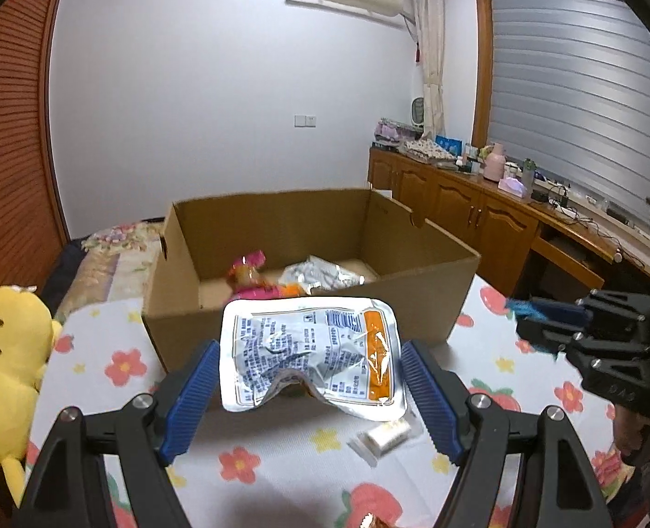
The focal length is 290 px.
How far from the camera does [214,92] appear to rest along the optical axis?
154.4cm

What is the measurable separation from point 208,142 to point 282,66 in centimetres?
75.0

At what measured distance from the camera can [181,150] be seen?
165.8 centimetres

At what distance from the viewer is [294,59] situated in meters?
1.630

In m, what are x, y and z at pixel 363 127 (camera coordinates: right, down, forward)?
(0.325, -1.112, 2.124)

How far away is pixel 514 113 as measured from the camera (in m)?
1.372

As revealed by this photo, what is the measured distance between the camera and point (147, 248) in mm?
971

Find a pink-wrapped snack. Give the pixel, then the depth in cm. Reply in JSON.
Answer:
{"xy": [250, 276], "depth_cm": 36.1}

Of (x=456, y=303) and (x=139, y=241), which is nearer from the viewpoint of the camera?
(x=456, y=303)

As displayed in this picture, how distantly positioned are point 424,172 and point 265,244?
1.611m

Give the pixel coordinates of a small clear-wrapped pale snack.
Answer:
[385, 438]

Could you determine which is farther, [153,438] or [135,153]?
[135,153]

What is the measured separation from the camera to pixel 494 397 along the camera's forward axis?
0.246 m

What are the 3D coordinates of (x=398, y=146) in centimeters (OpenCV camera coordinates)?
(54.5, -86.5, 193.1)

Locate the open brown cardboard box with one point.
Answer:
[346,297]

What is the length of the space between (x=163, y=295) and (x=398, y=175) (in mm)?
2020

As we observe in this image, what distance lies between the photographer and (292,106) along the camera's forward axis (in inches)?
71.53

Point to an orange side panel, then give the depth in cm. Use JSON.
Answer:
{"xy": [379, 356], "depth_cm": 11.6}

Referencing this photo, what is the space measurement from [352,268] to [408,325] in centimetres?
20.4

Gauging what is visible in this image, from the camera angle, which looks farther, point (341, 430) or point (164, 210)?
point (164, 210)

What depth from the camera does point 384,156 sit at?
2086 millimetres
